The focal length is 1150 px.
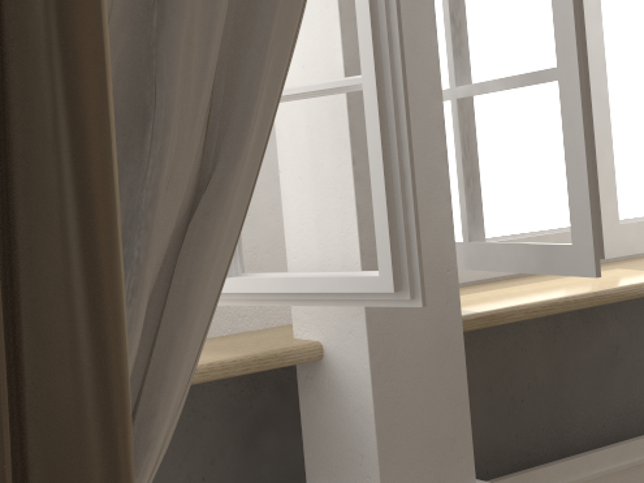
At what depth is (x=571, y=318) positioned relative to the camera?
263 centimetres

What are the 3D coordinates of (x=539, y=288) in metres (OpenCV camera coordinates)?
(0.45, 0.10, 2.43)

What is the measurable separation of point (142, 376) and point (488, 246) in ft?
3.22

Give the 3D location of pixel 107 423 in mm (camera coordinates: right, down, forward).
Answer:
(-191, 162, 1023)

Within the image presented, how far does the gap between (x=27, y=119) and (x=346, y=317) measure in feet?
2.97

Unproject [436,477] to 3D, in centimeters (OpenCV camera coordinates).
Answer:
(18, 38, 190)

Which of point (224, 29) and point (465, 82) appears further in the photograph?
point (465, 82)

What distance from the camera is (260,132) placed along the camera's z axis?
1.28m

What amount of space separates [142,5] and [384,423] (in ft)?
2.82

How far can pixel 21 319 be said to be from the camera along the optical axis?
1053 millimetres

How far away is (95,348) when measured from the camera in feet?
3.34

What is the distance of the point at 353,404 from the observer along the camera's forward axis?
73.2 inches

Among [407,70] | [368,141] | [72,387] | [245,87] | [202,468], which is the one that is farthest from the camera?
[202,468]

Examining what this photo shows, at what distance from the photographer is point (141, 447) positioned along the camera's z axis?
117 cm

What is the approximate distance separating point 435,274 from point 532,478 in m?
0.69

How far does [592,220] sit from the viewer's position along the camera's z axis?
1815 mm

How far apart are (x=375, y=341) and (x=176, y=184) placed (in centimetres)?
70

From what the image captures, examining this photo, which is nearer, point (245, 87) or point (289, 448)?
point (245, 87)

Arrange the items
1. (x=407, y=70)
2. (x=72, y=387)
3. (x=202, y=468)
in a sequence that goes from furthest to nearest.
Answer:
(x=202, y=468) > (x=407, y=70) > (x=72, y=387)

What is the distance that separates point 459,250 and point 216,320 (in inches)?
18.3

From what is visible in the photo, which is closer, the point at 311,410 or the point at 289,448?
the point at 311,410

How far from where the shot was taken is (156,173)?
1.17 m

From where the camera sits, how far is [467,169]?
212 cm
